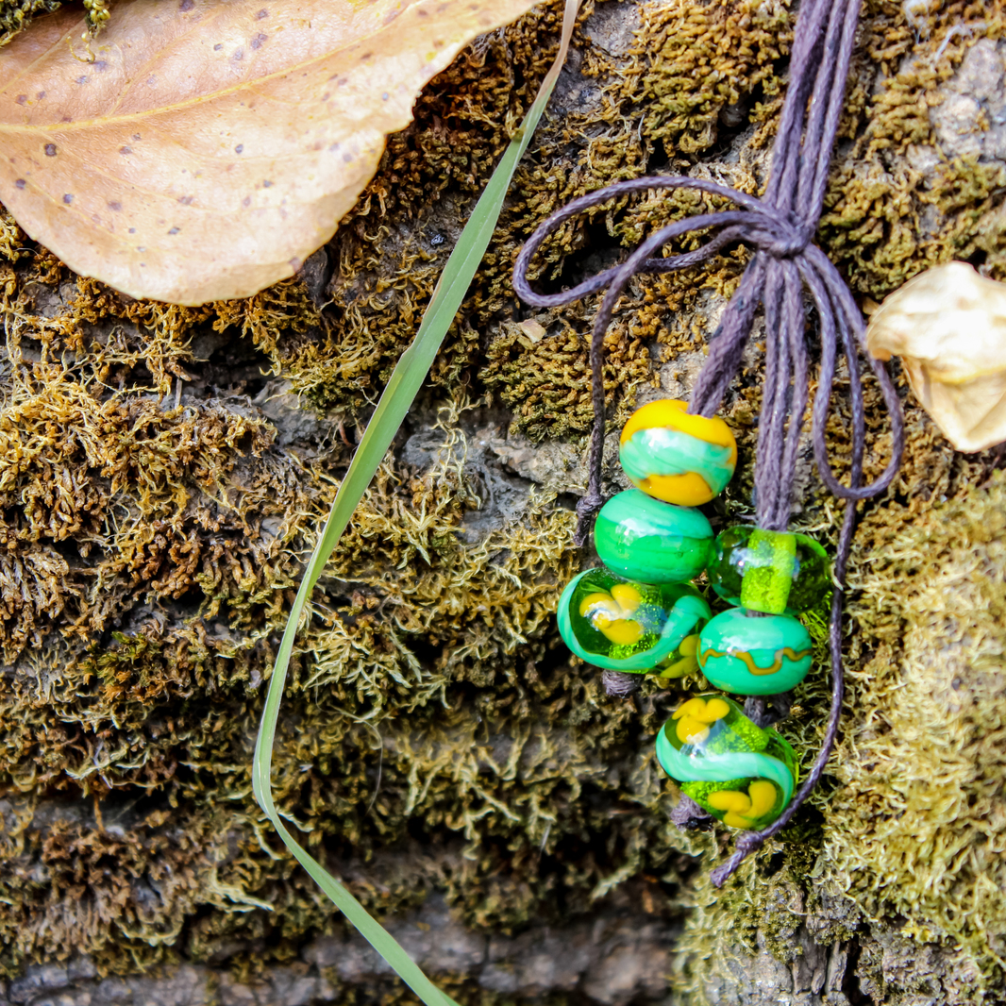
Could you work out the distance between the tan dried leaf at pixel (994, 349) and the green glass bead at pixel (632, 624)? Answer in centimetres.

Roughly 4.7 cm in a straight line.

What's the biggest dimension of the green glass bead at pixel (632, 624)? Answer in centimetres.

I'd say 1.6 cm.

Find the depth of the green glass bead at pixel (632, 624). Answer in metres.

0.129 m from the camera.

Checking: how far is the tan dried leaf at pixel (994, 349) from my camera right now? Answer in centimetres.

It's about 11.4 cm away.

